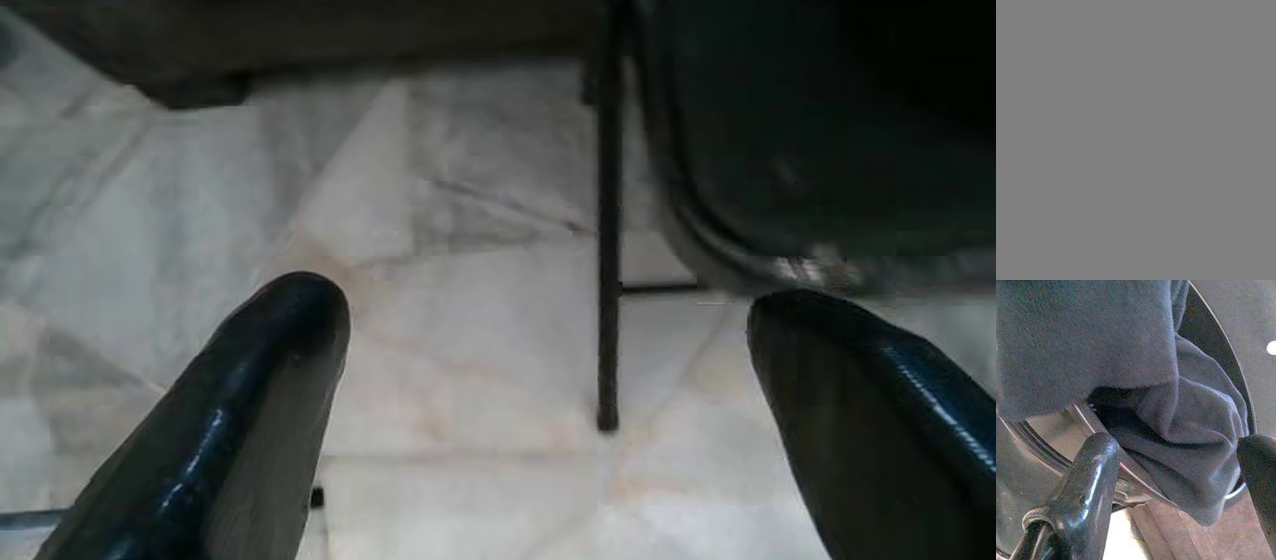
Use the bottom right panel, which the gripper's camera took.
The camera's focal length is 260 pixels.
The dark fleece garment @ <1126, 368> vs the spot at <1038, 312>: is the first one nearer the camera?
no
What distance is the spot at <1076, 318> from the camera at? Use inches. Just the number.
5.0
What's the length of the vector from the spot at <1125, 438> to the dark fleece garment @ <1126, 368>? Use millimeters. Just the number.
54
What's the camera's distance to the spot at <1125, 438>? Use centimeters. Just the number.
18.0
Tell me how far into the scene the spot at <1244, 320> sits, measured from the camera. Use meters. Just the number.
0.405
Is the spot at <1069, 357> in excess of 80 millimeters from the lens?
yes
